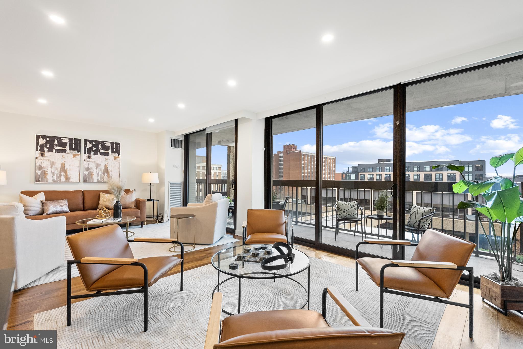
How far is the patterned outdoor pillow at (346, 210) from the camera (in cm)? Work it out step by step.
Opposite edges: (336, 209), (357, 209)
True span: about 33.5 cm
Apparent span = 357 - 336 = 21 px
Focal length: about 250 px
Depth = focal length * true span / apparent span = 250 * 33.5 / 21 = 398.8 cm
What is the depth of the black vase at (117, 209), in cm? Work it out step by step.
Opposite edges: (117, 200), (117, 218)
True span: about 32.2 cm
Apparent span = 218 - 200 = 18 px
Depth = focal length * true span / apparent span = 250 * 32.2 / 18 = 447.2 cm
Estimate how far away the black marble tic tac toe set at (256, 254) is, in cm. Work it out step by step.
Opposite edges: (236, 254), (273, 254)
True span: about 35.4 cm
Apparent span = 273 - 236 = 37 px
Depth = focal length * true span / apparent span = 250 * 35.4 / 37 = 239.2 cm
